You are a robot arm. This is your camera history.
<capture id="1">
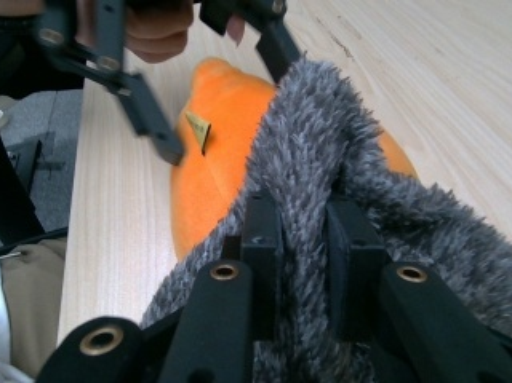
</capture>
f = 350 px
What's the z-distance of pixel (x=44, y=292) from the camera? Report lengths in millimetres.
Approximately 297 millimetres.
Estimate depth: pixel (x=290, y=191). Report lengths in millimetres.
Close to 89 millimetres.
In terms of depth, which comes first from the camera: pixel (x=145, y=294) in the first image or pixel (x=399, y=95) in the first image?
Pixel (x=145, y=294) in the first image, by the look of it.
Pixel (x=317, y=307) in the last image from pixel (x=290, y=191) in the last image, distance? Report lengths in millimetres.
Roughly 29 millimetres.
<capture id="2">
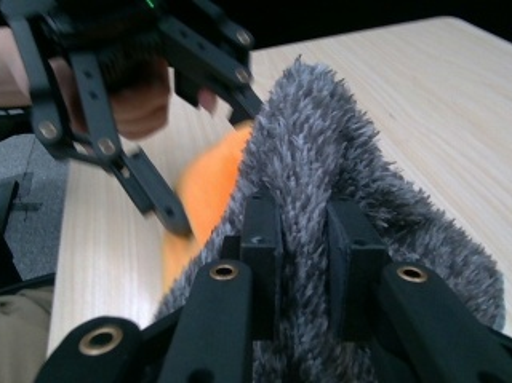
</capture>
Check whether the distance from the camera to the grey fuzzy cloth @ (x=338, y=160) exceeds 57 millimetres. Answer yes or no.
Yes
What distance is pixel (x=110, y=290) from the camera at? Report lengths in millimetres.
251 millimetres, roughly.
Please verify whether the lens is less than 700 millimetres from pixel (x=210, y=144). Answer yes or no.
Yes
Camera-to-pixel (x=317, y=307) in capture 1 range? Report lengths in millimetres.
About 81 millimetres.
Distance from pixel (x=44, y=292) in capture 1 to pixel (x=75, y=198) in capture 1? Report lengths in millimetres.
Roughly 102 millimetres in a straight line.
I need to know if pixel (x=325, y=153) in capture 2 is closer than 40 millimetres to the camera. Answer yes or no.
No
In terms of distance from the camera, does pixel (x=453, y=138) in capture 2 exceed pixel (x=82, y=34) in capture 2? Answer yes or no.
Yes
